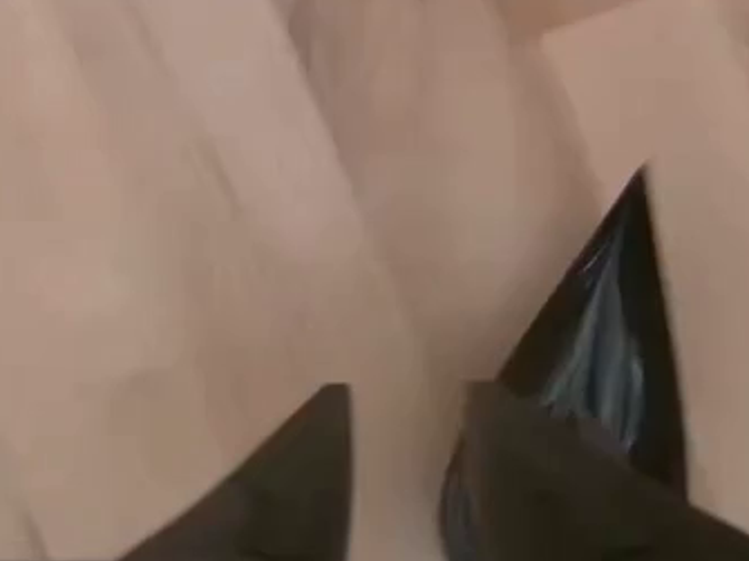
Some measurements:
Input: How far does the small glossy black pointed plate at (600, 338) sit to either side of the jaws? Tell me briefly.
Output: My estimate is 39 millimetres right.
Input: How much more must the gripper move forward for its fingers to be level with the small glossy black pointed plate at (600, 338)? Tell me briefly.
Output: 33 millimetres or so.
